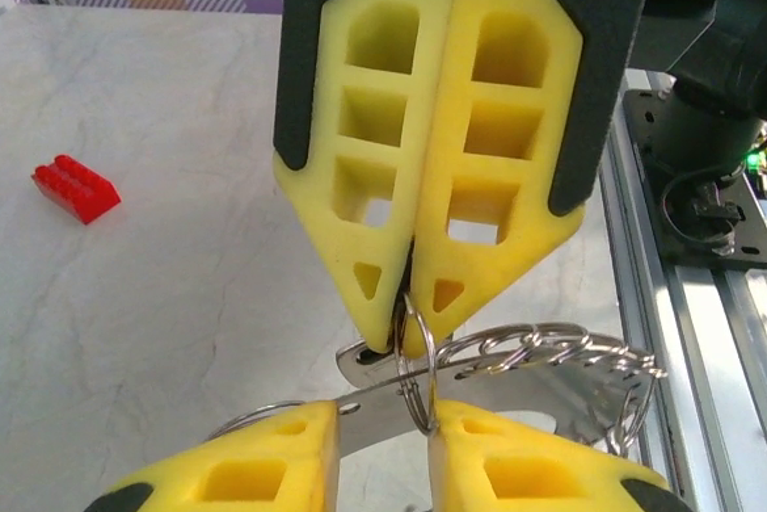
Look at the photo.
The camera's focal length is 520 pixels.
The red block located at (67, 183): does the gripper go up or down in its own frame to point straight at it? down
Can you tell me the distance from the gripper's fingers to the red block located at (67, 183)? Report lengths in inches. 14.9
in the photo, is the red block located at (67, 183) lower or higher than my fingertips higher
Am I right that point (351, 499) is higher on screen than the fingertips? no
